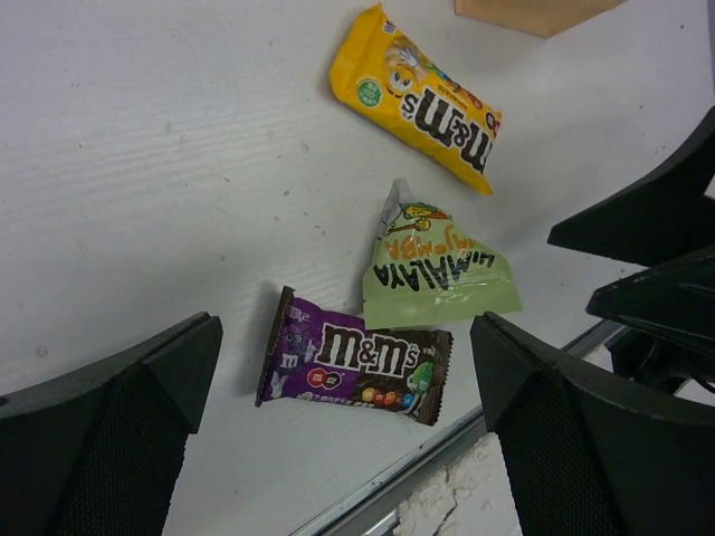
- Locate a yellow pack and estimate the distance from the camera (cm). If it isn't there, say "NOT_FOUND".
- (416, 98), 26.8 cm
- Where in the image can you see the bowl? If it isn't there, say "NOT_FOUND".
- NOT_FOUND
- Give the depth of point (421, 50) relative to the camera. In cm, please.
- 29.1 cm.
